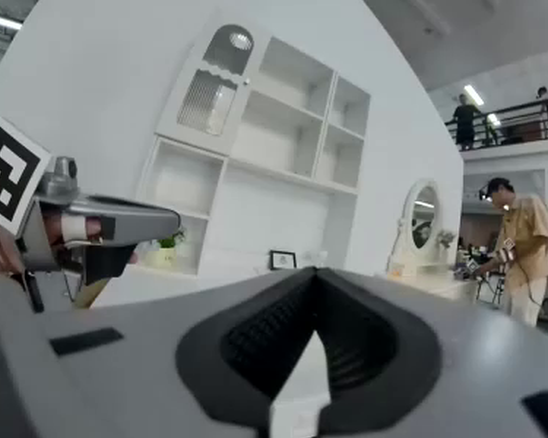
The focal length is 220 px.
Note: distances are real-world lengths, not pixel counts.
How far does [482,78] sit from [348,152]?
541.4cm

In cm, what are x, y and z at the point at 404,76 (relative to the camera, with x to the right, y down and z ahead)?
(115.3, -125.0, 145.9)

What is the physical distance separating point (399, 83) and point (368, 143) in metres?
0.75

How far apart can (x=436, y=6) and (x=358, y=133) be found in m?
5.17

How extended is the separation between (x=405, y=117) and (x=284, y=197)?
130.4cm

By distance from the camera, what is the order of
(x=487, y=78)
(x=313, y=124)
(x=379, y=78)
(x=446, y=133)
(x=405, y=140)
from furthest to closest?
(x=487, y=78) > (x=446, y=133) > (x=405, y=140) > (x=379, y=78) > (x=313, y=124)

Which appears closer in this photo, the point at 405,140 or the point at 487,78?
the point at 405,140

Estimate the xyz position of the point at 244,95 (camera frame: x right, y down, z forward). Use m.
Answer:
(-0.141, -0.507, 0.834)

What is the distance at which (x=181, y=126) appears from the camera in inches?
30.78

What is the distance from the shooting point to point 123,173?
3.006 ft

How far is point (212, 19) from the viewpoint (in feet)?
2.37

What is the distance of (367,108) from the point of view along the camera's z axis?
108.3 centimetres

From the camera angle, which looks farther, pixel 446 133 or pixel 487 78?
pixel 487 78

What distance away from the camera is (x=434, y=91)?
4025 mm

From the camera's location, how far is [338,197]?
1.27 meters

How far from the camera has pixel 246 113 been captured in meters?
1.09

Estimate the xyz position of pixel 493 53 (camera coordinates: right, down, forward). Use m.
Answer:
(4.583, -3.260, 2.277)

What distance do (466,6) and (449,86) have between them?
210.0 centimetres

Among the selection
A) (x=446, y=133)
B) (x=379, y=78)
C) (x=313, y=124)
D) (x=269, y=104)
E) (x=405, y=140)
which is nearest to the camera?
(x=269, y=104)

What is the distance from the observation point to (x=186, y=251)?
1.06 metres

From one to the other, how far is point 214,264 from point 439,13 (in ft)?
20.57

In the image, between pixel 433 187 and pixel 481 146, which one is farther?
pixel 481 146

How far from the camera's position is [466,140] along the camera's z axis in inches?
133.91
